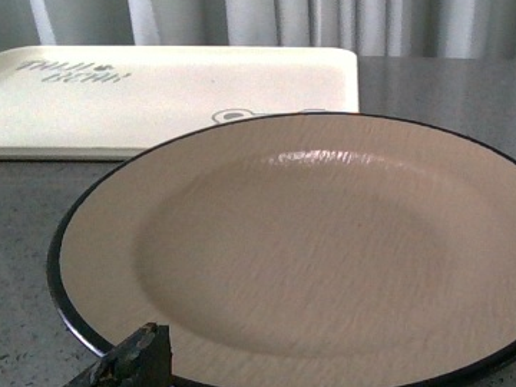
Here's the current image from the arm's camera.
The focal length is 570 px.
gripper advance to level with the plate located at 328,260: 154 millimeters
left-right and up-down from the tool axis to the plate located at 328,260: 15 millimeters left and 89 millimeters down
